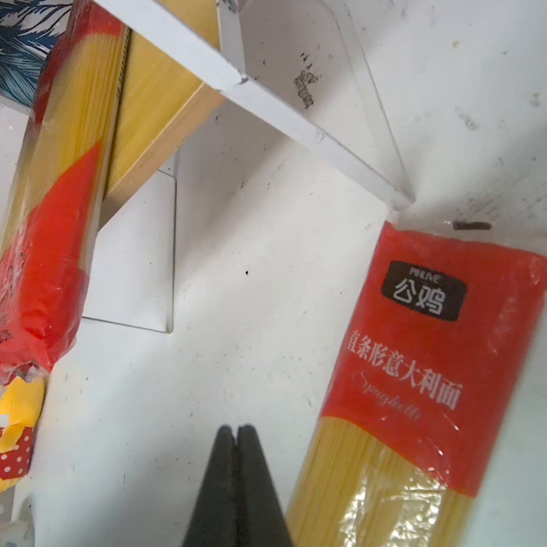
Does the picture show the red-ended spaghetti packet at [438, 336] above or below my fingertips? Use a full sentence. In the picture, the red-ended spaghetti packet at [438, 336] is above the fingertips.
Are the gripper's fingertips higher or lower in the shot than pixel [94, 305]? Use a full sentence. In the shot, the gripper's fingertips appear lower than pixel [94, 305].
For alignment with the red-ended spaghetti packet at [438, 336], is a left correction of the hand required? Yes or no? no
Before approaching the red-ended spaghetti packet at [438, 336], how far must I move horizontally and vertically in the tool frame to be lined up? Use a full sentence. To line the gripper up with the red-ended spaghetti packet at [438, 336] in its own frame, it should move 99mm to the right and 32mm down.
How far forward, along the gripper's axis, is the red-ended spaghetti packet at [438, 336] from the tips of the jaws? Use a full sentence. Measured along the approach axis, the fingertips are short of the red-ended spaghetti packet at [438, 336] by 74mm.
